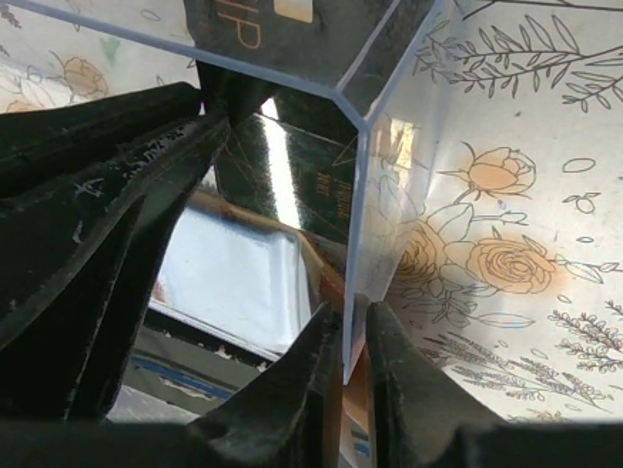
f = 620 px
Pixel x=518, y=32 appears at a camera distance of 13.1 cm.
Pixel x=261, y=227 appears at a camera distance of 22.2 cm.
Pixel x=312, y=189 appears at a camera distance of 16.1 cm.
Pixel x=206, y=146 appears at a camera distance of 14.3 cm.
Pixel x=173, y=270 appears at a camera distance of 27.9 cm.
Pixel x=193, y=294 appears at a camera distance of 29.2 cm.
